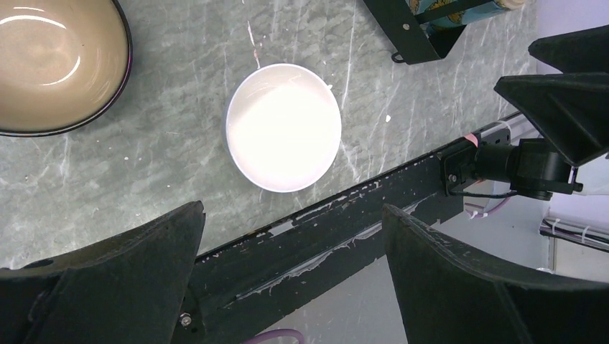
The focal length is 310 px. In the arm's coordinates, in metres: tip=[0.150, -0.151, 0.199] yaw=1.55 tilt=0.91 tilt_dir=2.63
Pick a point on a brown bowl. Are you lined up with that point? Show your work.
Brown bowl: at (66, 44)
Where the gripper would land if lowered straight down: (197, 170)
Gap right in the picture ≈ -0.099 m
Gap up in the picture ≈ 0.104 m
Picture right, in the arm's axes = (cos(yaw), sin(yaw)) = (cos(1.55), sin(1.55)) = (0.021, 1.000)
Picture up, in the arm's axes = (-sin(yaw), cos(yaw)) = (-1.000, 0.021)
Move = gap right × picture right + gap up × picture up = -0.099 × (0.021, 1.000) + 0.104 × (-1.000, 0.021) = (-0.106, -0.097) m
New position = tip + move = (0.150, -0.151) + (-0.106, -0.097) = (0.044, -0.248) m
Distance to move = √((-0.106)² + (-0.097)²) = 0.144 m
Lined up (within 0.02 m)? 0.144 ≥ 0.02, so no
